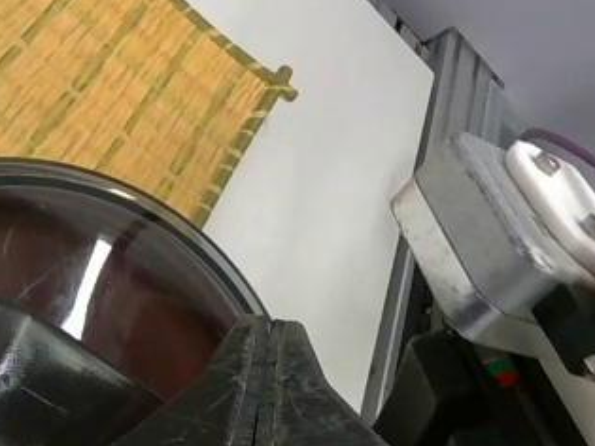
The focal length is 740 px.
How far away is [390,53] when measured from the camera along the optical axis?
0.619m

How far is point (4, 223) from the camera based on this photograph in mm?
166

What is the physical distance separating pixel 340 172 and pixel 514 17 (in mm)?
263

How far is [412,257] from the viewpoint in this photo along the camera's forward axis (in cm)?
55.6

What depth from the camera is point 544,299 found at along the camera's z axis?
13.7 cm

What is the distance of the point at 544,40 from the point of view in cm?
68.2

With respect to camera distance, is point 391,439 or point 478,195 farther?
point 391,439

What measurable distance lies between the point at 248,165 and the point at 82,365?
347mm

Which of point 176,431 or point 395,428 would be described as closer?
point 176,431

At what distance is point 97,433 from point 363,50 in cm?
50.7

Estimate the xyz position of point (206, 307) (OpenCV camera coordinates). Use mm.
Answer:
(-24, 22, 192)

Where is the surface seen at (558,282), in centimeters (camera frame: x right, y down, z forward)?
(4.8, 1.1, 13.5)

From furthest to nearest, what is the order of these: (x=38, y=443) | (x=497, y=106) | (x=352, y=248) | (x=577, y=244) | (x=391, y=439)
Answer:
(x=497, y=106), (x=352, y=248), (x=391, y=439), (x=577, y=244), (x=38, y=443)

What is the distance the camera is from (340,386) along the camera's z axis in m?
0.469

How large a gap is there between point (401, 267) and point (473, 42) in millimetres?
273

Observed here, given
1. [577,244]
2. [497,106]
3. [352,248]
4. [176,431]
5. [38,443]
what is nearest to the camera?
[176,431]

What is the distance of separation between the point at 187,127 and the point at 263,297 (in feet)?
0.360

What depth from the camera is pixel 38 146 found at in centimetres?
36.3

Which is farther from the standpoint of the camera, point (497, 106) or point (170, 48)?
point (497, 106)

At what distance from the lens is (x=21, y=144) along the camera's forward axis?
0.357m

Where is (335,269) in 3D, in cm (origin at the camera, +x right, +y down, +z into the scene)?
(2.5, 3.1, 49.6)

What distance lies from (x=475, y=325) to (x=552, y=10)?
1.923ft

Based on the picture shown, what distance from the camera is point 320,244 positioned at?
49.2 centimetres
